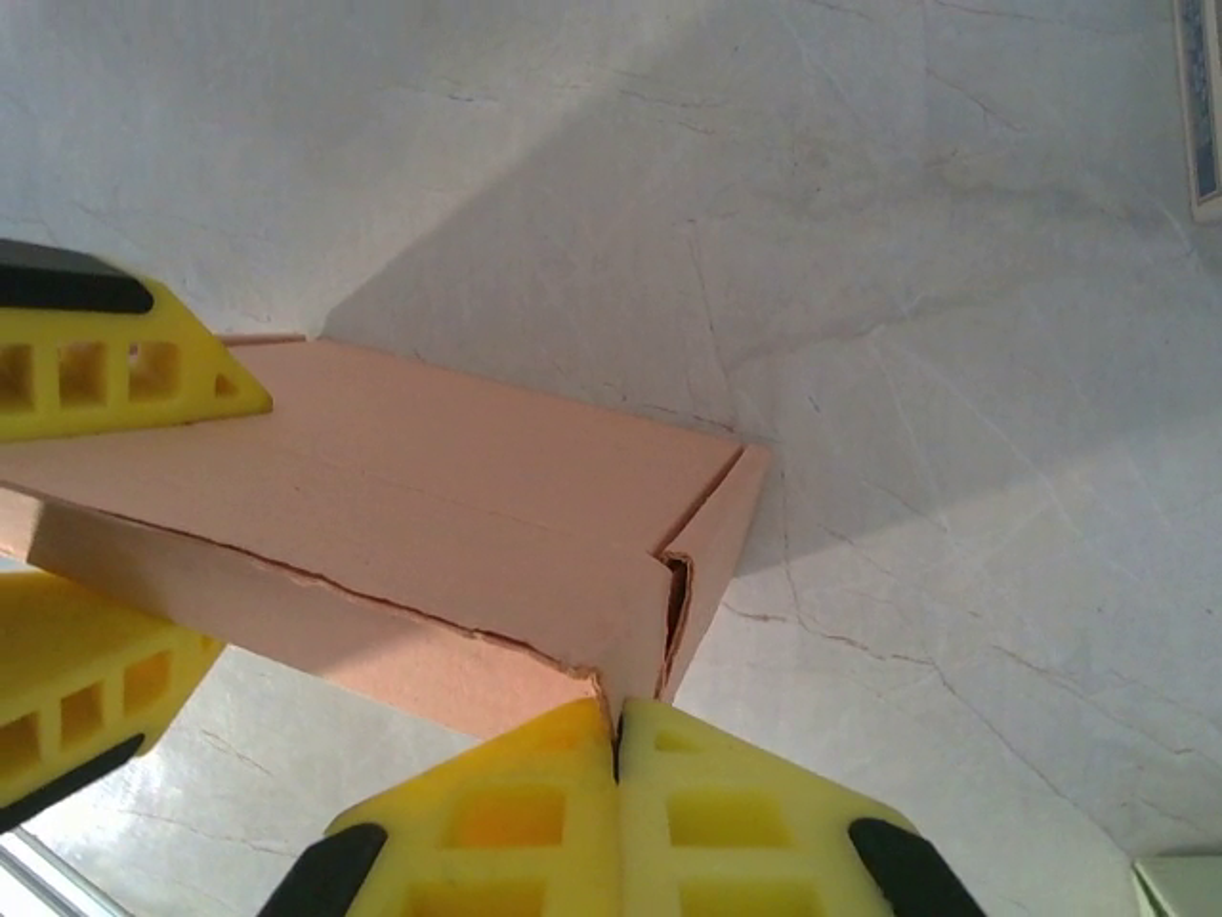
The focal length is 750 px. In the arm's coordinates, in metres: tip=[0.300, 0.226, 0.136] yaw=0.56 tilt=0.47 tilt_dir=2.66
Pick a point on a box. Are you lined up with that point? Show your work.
Box: pixel (478, 553)
Spot straight below the gripper: (718, 566)
Gap right in the image ≈ -0.022 m
Gap up in the image ≈ 0.022 m
Image right, in the arm's axes = (cos(yaw), sin(yaw)) = (cos(0.56), sin(0.56)) = (0.847, 0.531)
Image up, in the arm's axes = (-sin(yaw), cos(yaw)) = (-0.531, 0.847)
Move = gap right · image right + gap up · image up = -0.022 · (0.847, 0.531) + 0.022 · (-0.531, 0.847) = (-0.030, 0.007) m
Target = tip + move = (0.300, 0.226) + (-0.030, 0.007) = (0.270, 0.233) m
Distance to move = √((-0.030)² + 0.007²) = 0.031 m
Lined up (within 0.02 m)? 0.031 ≥ 0.02, so no
